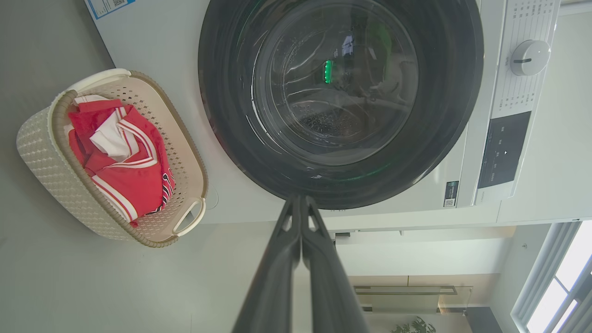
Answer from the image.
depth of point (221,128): 17.6 inches.
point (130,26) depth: 16.2 inches.
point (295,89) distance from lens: 18.9 inches.
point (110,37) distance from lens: 16.5 inches.
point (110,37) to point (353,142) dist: 20.8 inches.
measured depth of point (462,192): 19.4 inches.
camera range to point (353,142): 19.6 inches.
